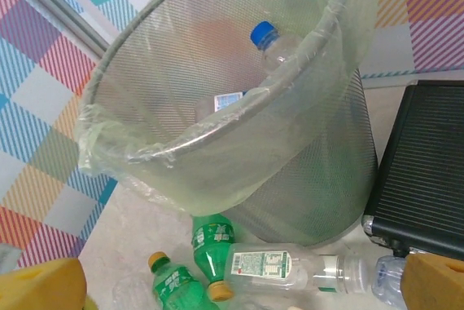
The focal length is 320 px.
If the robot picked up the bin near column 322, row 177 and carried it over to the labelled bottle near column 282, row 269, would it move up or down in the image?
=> Down.
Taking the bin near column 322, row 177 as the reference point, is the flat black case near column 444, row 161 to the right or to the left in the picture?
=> Right.
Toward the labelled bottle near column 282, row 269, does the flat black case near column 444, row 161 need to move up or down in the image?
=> Down.
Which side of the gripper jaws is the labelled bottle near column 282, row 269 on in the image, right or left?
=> Right.
